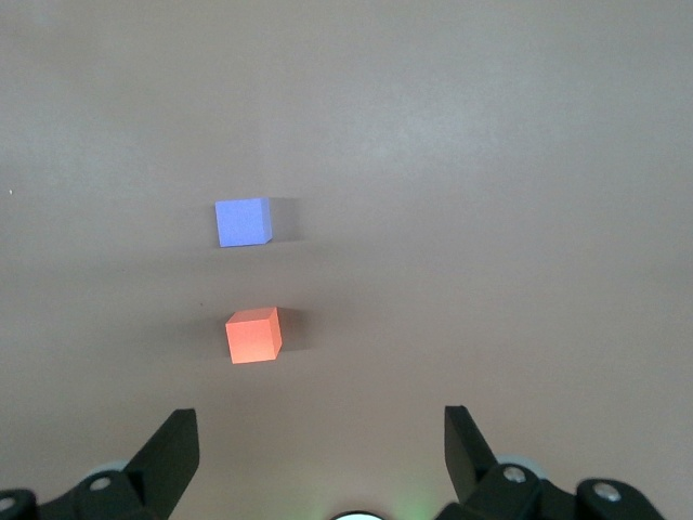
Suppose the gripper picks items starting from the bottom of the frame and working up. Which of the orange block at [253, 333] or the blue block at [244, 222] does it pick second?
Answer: The blue block.
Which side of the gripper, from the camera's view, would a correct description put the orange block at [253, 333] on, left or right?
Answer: Left.
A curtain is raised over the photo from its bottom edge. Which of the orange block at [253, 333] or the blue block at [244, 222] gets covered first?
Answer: The orange block.
